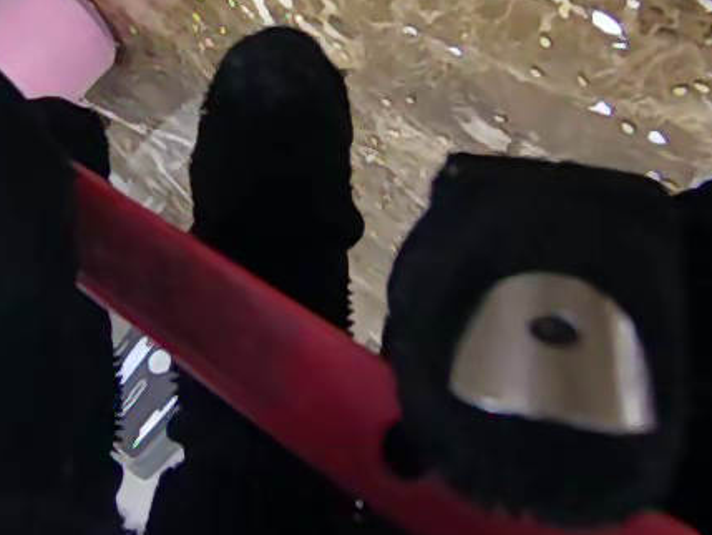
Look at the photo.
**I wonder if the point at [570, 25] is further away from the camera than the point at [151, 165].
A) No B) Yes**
A) No

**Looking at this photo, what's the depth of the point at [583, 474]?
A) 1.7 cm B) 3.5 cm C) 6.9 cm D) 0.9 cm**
C) 6.9 cm

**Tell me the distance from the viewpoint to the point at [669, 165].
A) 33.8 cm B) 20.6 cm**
B) 20.6 cm

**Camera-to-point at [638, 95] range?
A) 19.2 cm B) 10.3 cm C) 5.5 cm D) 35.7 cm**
A) 19.2 cm

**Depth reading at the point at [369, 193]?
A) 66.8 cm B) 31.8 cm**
B) 31.8 cm

